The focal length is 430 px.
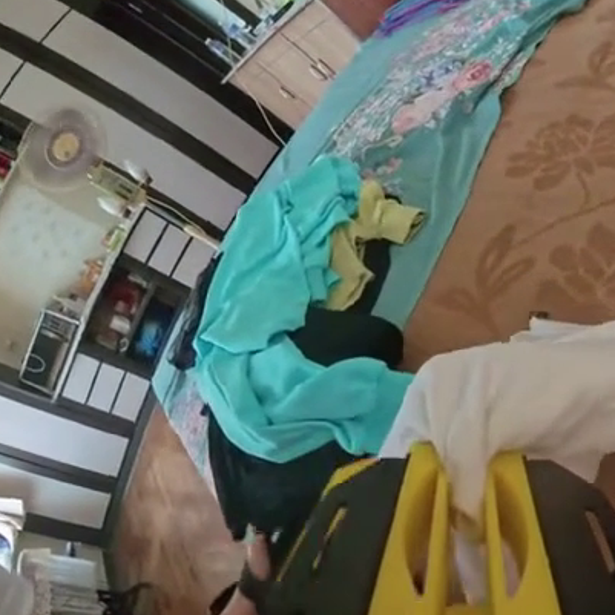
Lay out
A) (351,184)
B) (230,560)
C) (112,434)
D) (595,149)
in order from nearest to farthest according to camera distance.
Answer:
(595,149)
(351,184)
(230,560)
(112,434)

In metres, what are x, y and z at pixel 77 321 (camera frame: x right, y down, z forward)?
(-1.944, -0.006, 3.582)

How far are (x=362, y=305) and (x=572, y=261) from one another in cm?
35.1

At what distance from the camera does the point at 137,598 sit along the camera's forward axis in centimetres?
257.4

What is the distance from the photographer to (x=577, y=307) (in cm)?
41.1

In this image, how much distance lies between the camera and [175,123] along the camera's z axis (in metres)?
3.606

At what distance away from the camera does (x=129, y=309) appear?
152.13 inches

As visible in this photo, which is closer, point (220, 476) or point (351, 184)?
point (220, 476)

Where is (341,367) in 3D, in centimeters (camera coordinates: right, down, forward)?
(3.8, 6.8, 50.5)

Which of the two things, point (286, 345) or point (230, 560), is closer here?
point (286, 345)

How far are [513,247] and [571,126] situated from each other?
0.820 feet

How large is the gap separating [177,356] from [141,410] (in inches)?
112.83

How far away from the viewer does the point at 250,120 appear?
3.854m

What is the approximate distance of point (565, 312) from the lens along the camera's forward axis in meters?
0.421

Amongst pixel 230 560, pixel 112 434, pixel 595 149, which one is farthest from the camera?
pixel 112 434

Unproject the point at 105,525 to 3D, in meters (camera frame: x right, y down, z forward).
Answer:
(-2.057, 1.826, 3.676)

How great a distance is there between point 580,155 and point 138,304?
151.01 inches

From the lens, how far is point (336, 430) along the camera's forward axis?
50.0 cm

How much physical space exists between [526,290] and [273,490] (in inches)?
16.43

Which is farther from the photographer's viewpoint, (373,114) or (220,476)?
(373,114)

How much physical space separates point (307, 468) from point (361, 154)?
0.827 metres

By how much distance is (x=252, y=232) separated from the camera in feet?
3.087

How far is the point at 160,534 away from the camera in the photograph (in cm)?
273.3
